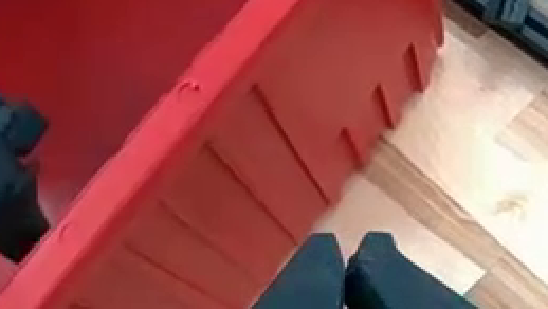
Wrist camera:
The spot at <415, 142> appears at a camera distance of 0.441 metres.
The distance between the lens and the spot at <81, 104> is 0.467 metres.
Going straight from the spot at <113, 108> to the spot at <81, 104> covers 0.026 metres.
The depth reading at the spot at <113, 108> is 0.458 metres.
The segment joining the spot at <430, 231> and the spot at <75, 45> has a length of 0.276 metres.
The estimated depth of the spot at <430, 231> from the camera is 0.415 metres.
